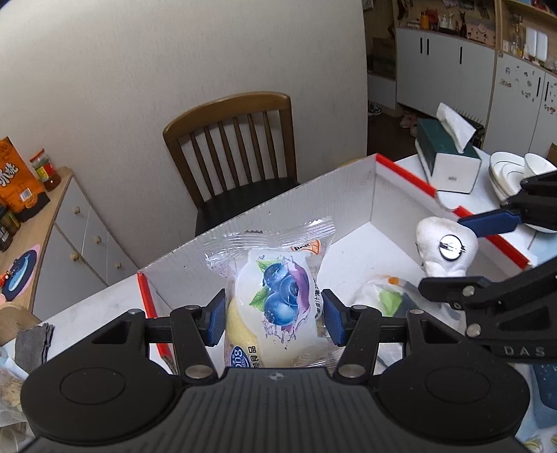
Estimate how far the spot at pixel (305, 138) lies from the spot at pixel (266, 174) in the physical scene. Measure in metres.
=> 0.246 metres
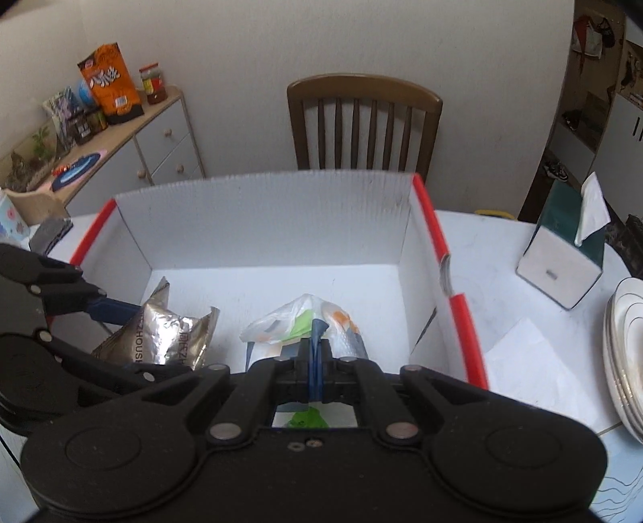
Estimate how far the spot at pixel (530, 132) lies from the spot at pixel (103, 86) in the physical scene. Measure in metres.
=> 1.385 metres
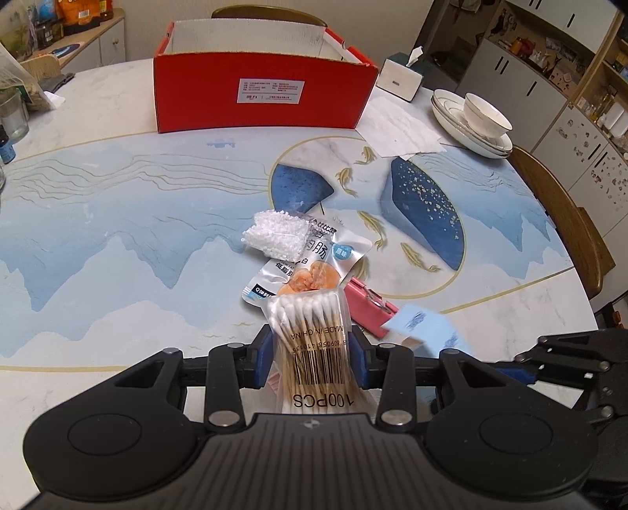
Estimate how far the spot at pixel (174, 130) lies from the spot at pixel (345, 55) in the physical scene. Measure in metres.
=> 0.281 metres
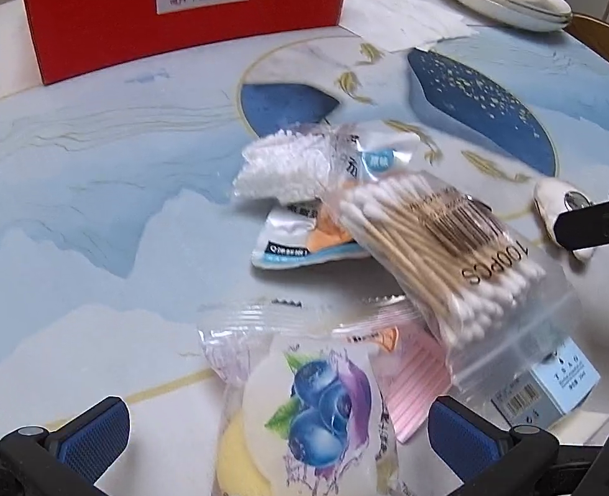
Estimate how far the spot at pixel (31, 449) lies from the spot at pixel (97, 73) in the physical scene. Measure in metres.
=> 0.336 metres
